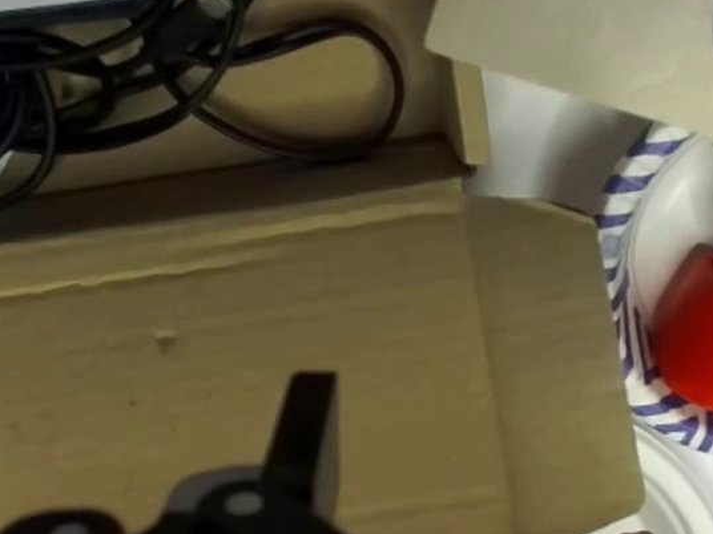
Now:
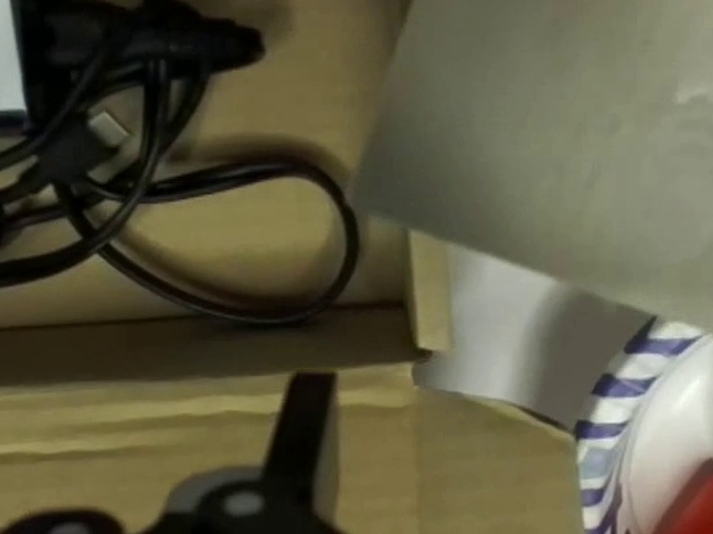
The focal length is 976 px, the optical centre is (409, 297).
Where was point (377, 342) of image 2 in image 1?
[432, 161]
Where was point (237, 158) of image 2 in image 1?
[295, 23]
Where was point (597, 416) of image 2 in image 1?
[609, 209]
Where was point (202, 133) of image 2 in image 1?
[266, 4]
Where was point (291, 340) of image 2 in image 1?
[361, 170]
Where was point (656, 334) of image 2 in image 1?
[652, 138]
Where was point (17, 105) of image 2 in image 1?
out of view
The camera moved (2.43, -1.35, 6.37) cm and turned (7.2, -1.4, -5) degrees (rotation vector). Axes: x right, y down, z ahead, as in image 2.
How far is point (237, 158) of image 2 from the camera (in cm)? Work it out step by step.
In image 1: (295, 23)
Lens distortion: small
Corrected for the turn = (295, 23) rotated by (-7.2, 1.4, 5) degrees = (340, 144)
Parallax in x = 340 - 237 = 103 px
Pixels from centre = 340 - 409 = -69 px
Depth = (focal length * move right - pixels from centre * move ahead) / parallax = (976 * 2.43 - (-69) * 6.37) / 103 = (2371.68 - (-439.53)) / 103 = 2811.21 / 103 = 27.3 cm
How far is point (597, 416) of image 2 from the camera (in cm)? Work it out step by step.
In image 1: (609, 209)
Lens distortion: small
Corrected for the turn = (609, 209) rotated by (-7.2, 1.4, 5) degrees = (635, 350)
Parallax in y = 350 - 416 = -66 px
Pixels from centre = 350 - 297 = 53 px
Depth = (focal length * move down - pixels from centre * move ahead) / parallax = (976 * (-1.35) - 53 * 6.37) / (-66) = (-1317.6 - 337.61) / (-66) = -1655.21 / (-66) = 25.1 cm
